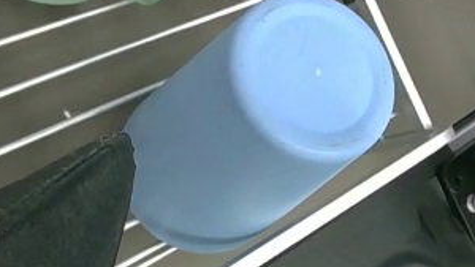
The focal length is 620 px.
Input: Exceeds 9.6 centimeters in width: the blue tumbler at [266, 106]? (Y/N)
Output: N
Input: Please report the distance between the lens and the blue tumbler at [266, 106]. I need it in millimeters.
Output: Close to 191 millimeters.
